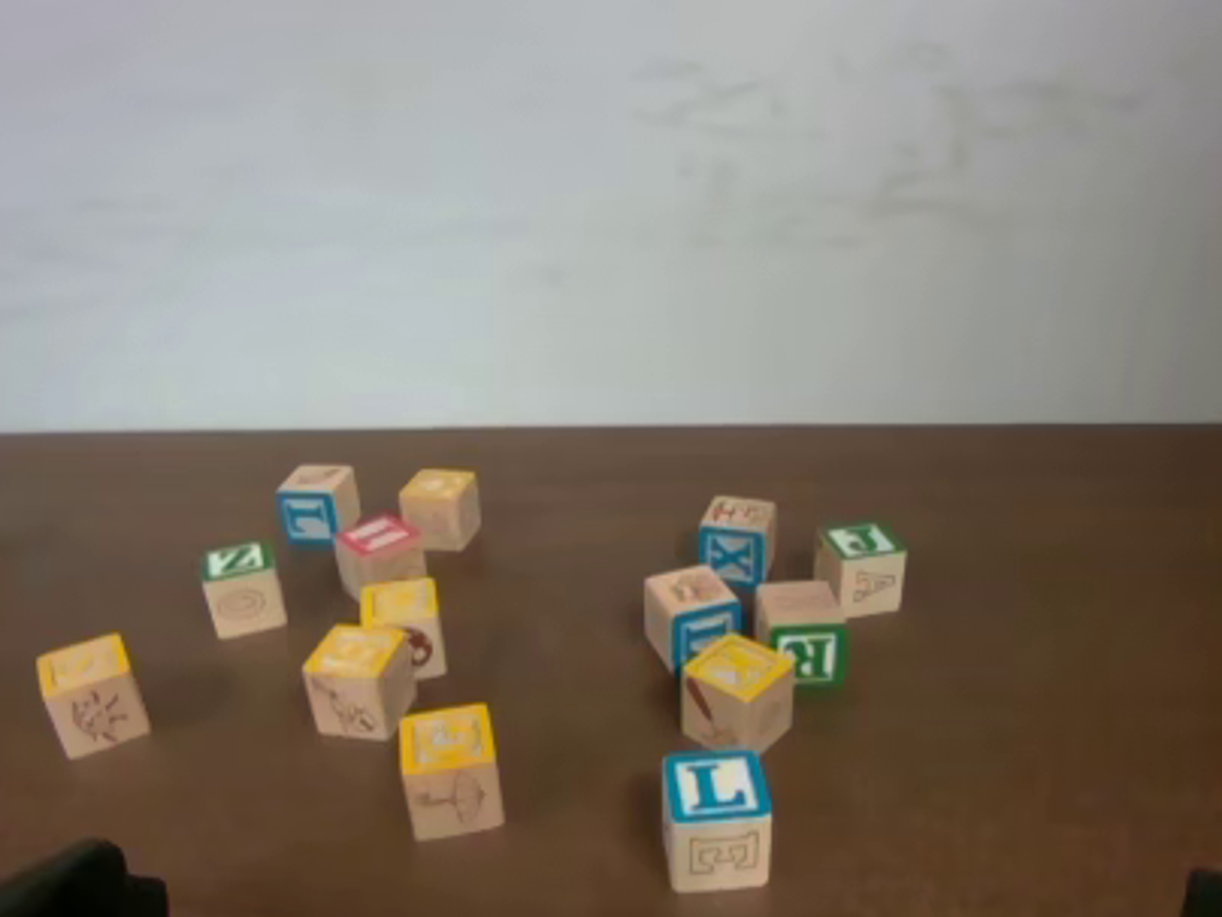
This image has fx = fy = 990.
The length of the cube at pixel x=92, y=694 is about 43 mm.
